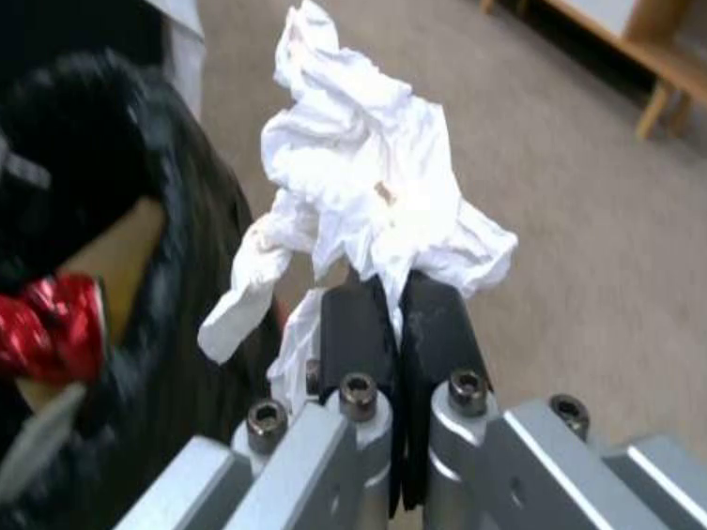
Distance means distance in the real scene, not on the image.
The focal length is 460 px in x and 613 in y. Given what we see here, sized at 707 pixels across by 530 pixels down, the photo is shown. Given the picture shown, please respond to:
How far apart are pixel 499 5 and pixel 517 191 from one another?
3.513 feet

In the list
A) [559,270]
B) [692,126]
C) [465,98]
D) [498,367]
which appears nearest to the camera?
[498,367]

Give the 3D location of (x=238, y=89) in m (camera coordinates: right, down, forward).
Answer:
(-0.273, -0.310, 1.073)

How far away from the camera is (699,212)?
115.4cm

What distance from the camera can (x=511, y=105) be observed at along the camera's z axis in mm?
1315

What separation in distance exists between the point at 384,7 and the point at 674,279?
3.538ft

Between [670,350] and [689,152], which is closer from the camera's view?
[670,350]

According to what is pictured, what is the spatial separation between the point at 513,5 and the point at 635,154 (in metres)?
0.844

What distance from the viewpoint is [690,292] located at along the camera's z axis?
37.11 inches

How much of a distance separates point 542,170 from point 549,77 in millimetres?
494

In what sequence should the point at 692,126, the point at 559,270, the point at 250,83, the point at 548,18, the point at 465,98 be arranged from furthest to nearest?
the point at 548,18 > the point at 692,126 > the point at 465,98 > the point at 250,83 > the point at 559,270

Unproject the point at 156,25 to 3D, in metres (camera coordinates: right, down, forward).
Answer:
(-0.286, -0.260, 0.655)

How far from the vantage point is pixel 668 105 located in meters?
1.501

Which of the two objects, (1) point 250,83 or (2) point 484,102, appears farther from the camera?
(2) point 484,102

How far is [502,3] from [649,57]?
67.7cm

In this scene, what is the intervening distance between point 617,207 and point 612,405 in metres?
0.501

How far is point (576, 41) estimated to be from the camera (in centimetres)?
176.6

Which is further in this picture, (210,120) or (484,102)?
(484,102)

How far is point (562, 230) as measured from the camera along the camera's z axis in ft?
3.239

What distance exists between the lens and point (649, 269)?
964 millimetres

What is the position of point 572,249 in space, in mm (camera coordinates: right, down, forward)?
(452, -24, 957)

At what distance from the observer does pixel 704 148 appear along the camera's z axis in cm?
140.0

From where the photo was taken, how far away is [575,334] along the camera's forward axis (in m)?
0.804
